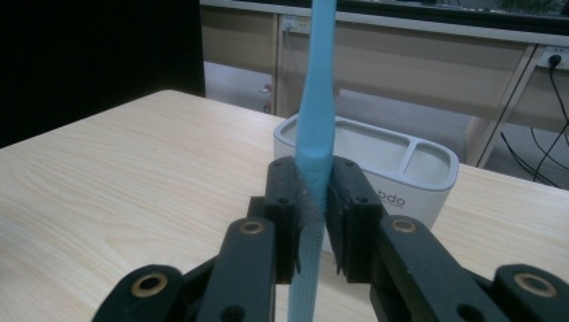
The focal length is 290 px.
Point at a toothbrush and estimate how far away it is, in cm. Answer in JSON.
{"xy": [317, 117], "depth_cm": 8.0}
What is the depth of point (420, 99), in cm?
145.5
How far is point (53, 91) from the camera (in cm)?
102.4
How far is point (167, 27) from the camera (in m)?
1.346
